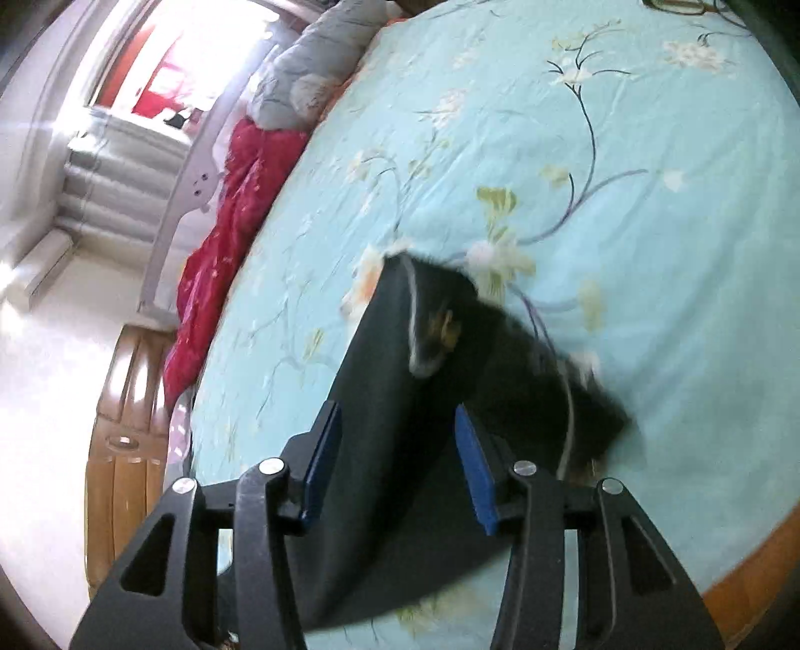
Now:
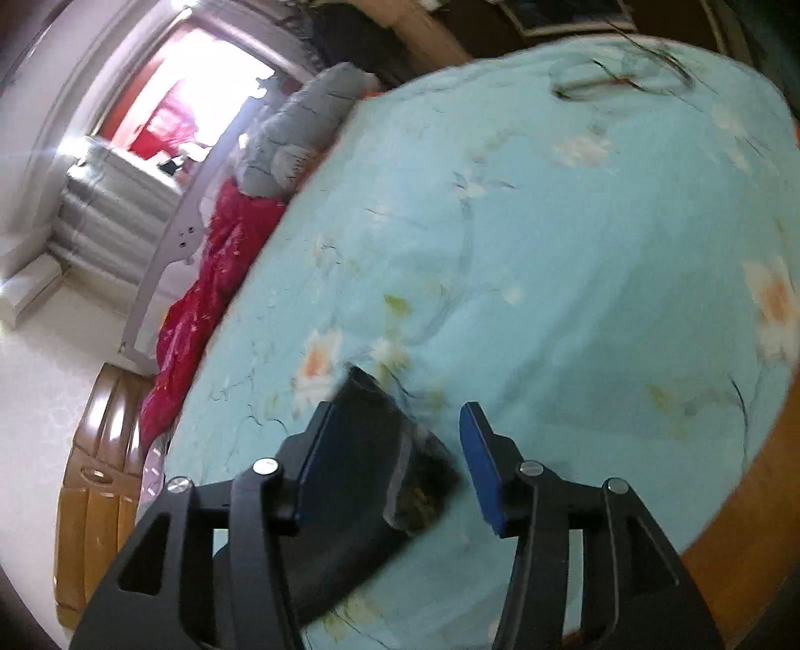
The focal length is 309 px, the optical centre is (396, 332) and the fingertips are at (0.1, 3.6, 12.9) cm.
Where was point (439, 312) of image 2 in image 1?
[568, 202]
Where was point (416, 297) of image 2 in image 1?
[527, 187]
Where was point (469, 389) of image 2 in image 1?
[641, 292]
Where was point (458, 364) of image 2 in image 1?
[617, 262]
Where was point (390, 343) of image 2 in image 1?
[498, 245]
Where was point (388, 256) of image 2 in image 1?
[470, 147]
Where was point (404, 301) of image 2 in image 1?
[509, 192]
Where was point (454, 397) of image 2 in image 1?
[621, 309]
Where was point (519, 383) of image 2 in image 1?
[711, 281]
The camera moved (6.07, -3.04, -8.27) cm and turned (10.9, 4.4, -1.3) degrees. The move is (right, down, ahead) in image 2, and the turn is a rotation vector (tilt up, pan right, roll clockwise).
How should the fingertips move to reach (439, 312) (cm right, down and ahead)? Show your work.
In image 1: (568, 202)
Lens distortion: too large to triangulate
Estimated depth ≈ 26.1 cm
Right of the camera = (x - centre x) * depth / focal length = (439 - 396) * 26.1 / 309 = 3.6 cm
Down from the camera = (y - centre y) * depth / focal length = (312 - 332) * 26.1 / 309 = -1.7 cm
From the fingertips = (right, down, depth) - fingertips = (3.6, -1.7, 26.1) - (0.1, 3.6, 12.9) = (3.5, -5.3, 13.2) cm
Between the fingers? no
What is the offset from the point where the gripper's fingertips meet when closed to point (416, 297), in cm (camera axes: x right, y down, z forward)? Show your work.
In image 1: (527, 187)
Lens distortion: too large to triangulate
Estimated depth ≈ 29.0 cm
Right of the camera = (x - centre x) * depth / focal length = (416 - 396) * 29.0 / 309 = 1.9 cm
Down from the camera = (y - centre y) * depth / focal length = (297 - 332) * 29.0 / 309 = -3.3 cm
From the fingertips = (right, down, depth) - fingertips = (1.9, -3.3, 29.0) - (0.1, 3.6, 12.9) = (1.8, -6.9, 16.1) cm
Between the fingers? no
